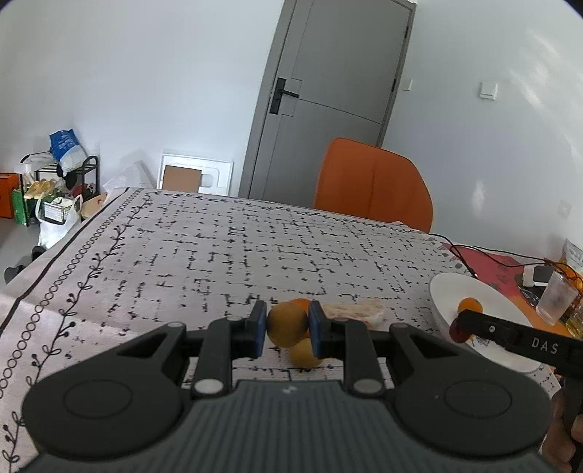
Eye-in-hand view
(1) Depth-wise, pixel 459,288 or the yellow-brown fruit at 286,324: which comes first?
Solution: the yellow-brown fruit at 286,324
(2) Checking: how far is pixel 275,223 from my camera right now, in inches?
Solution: 17.5 in
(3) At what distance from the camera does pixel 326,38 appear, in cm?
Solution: 131.1 cm
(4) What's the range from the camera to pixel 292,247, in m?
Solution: 0.380 m
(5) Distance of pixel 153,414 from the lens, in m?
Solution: 0.045 m
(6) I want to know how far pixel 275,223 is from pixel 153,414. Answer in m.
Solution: 0.405 m
